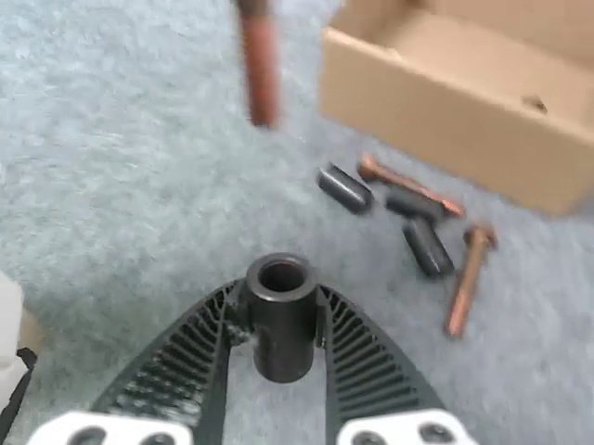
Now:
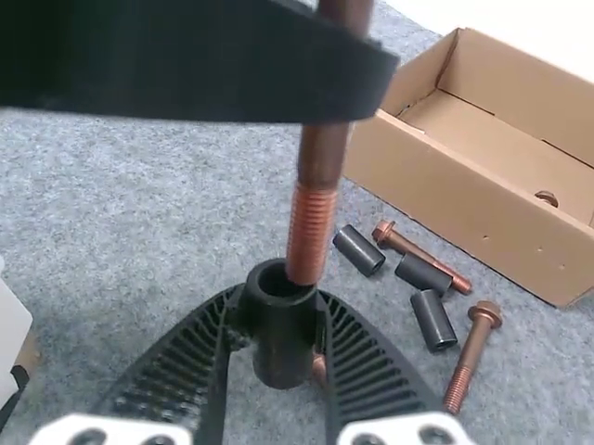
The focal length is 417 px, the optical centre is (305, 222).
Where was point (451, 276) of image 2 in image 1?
[442, 204]
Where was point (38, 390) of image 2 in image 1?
[47, 368]
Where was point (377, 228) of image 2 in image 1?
[361, 165]
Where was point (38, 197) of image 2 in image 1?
[13, 184]
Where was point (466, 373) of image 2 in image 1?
[466, 297]
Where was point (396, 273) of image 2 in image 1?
[386, 207]
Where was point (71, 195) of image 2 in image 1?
[45, 176]
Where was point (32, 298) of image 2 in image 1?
[26, 282]
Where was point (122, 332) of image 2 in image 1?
[121, 303]
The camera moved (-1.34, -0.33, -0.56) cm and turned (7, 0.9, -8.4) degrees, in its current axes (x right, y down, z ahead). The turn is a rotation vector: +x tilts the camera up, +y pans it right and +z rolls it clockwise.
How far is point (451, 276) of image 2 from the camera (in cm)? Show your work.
In image 1: (442, 204)
Lens distortion: small
Without the rotation = (442, 204) rotated by (-7, -0.9, 8.4) degrees = (433, 275)
Parallax in x = 433 - 451 = -18 px
Pixels from centre = 433 - 305 = 128 px
Depth = (focal length * move right - pixels from centre * move ahead) / parallax = (417 * (-1.34) - 128 * (-0.56)) / (-18) = (-558.78 - (-71.68)) / (-18) = -487.1 / (-18) = 27.1 cm
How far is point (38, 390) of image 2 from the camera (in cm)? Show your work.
In image 1: (47, 368)
Lens distortion: small
Without the rotation = (47, 368) rotated by (-7, -0.9, 8.4) degrees = (2, 387)
Parallax in x = 2 - 38 = -36 px
Pixels from centre = 2 - 305 = -303 px
Depth = (focal length * move right - pixels from centre * move ahead) / parallax = (417 * (-1.34) - (-303) * (-0.56)) / (-36) = (-558.78 - 169.68) / (-36) = -728.46 / (-36) = 20.2 cm
